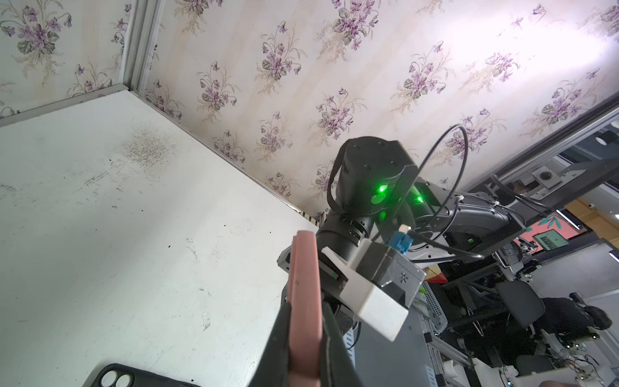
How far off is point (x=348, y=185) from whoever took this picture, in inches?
8.1 in

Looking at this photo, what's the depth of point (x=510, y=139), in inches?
24.9 in

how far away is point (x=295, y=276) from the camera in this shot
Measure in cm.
8.6 cm

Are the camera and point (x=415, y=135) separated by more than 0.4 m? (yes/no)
yes

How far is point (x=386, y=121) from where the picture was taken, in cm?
65.3 cm

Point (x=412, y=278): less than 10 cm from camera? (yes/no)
no

